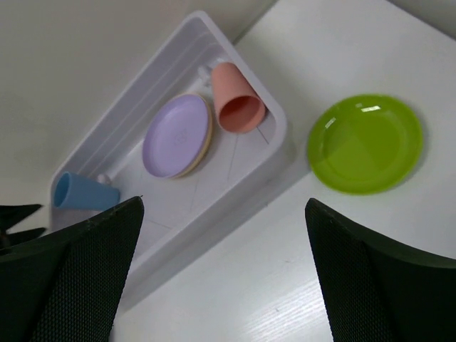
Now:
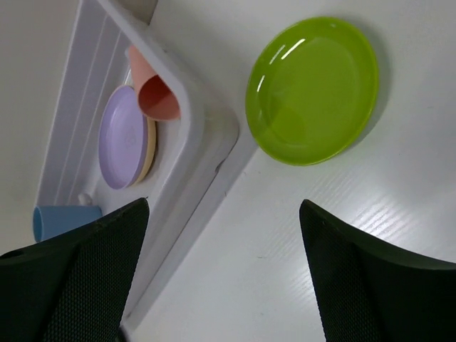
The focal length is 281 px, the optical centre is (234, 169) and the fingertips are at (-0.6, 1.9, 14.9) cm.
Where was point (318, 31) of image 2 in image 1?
[391, 105]
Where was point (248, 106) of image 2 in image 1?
[311, 137]
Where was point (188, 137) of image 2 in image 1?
[276, 150]
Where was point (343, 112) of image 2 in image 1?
[391, 163]
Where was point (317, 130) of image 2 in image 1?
[366, 170]
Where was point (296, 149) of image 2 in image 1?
[344, 180]
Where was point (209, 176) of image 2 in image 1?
[258, 186]
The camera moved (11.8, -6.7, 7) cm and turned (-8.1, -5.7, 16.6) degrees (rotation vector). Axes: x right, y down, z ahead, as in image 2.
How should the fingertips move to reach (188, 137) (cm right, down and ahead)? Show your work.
In image 1: (276, 150)
Lens distortion: small
Without the rotation = (276, 150) rotated by (8.1, 5.7, -16.6) degrees = (293, 93)
Parallax in x = 293 - 188 = 105 px
Pixels from centre = 293 - 234 = 59 px
Depth = (focal length * move right - pixels from centre * move ahead) / parallax = (281 * 11.8 - 59 * 7) / 105 = (3315.8 - 413) / 105 = 2902.8 / 105 = 27.6 cm
Right of the camera = (x - centre x) * depth / focal length = (188 - 234) * 27.6 / 281 = -4.5 cm
Down from the camera = (y - centre y) * depth / focal length = (137 - 169) * 27.6 / 281 = -3.1 cm
From the fingertips = (right, down, depth) - fingertips = (-4.5, -3.1, 27.6) - (-0.6, 1.9, 14.9) = (-3.9, -5.0, 12.7) cm
Is that point where the fingertips would close? no
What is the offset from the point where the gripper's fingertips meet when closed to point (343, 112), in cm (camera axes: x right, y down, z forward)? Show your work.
In image 1: (391, 163)
Lens distortion: small
Without the rotation = (391, 163) rotated by (8.1, 5.7, -16.6) degrees = (419, 68)
Parallax in x = 419 - 343 = 76 px
Pixels from centre = 419 - 234 = 185 px
Depth = (focal length * move right - pixels from centre * move ahead) / parallax = (281 * 11.8 - 185 * 7) / 76 = (3315.8 - 1295) / 76 = 2020.8 / 76 = 26.6 cm
Right of the camera = (x - centre x) * depth / focal length = (343 - 234) * 26.6 / 281 = 10.3 cm
Down from the camera = (y - centre y) * depth / focal length = (112 - 169) * 26.6 / 281 = -5.4 cm
From the fingertips = (right, down, depth) - fingertips = (10.3, -5.4, 26.6) - (-0.6, 1.9, 14.9) = (10.9, -7.3, 11.7) cm
Is that point where the fingertips would close? no
